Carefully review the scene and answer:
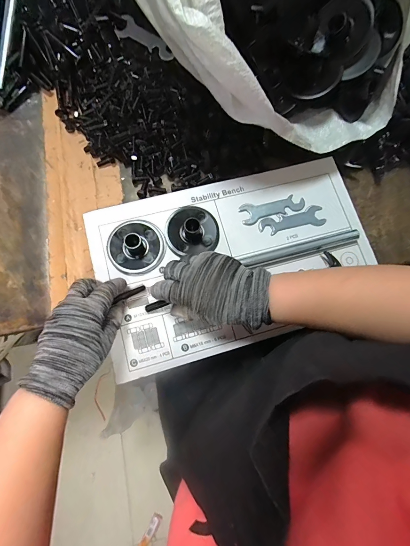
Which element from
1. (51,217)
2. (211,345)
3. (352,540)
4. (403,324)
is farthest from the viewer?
(51,217)

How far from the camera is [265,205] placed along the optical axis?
399mm

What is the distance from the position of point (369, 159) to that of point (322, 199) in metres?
0.101

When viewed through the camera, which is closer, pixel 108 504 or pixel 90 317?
pixel 90 317

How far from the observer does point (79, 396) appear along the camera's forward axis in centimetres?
100.0

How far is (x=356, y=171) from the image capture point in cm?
43.1

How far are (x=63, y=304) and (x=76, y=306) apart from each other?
0.050 ft

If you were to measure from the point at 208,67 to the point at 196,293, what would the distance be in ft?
0.745

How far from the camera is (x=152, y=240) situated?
0.374 m

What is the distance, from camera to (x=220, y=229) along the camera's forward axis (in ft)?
1.271

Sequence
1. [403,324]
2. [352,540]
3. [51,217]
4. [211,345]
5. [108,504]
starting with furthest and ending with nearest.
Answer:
[108,504], [51,217], [211,345], [403,324], [352,540]

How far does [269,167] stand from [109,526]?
120.4cm

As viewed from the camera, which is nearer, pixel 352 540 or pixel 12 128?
pixel 352 540

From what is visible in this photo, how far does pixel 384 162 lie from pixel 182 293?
372mm

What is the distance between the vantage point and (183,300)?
0.295 m

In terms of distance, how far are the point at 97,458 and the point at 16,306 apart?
87.6 cm

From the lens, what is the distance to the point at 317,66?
0.350 m

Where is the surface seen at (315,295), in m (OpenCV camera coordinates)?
(0.108, 0.022, 0.278)

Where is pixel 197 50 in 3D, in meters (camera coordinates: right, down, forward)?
(-0.007, -0.214, 0.273)

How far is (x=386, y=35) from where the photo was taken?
0.380 meters

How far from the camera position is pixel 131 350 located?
0.344 m

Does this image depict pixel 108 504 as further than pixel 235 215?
Yes

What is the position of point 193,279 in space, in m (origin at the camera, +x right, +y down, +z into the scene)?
(-0.011, 0.007, 0.294)
